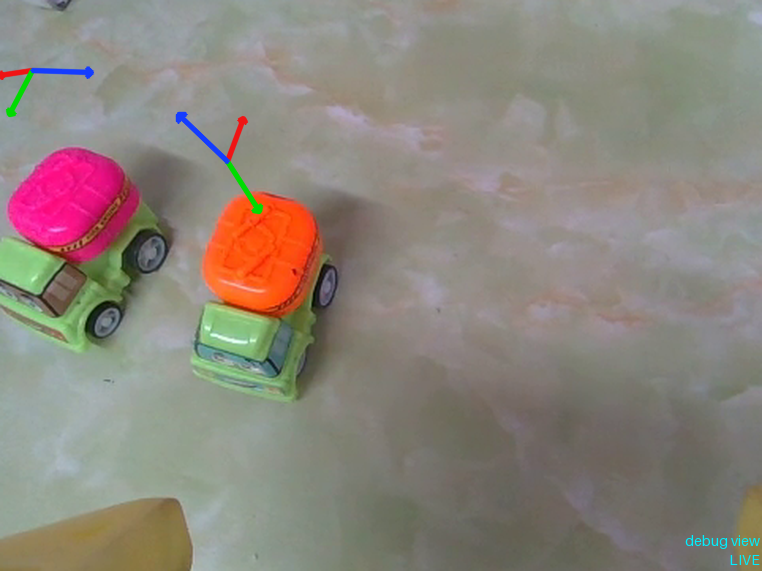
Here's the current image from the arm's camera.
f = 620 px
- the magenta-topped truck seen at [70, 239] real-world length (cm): 5
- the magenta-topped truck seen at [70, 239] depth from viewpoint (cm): 16
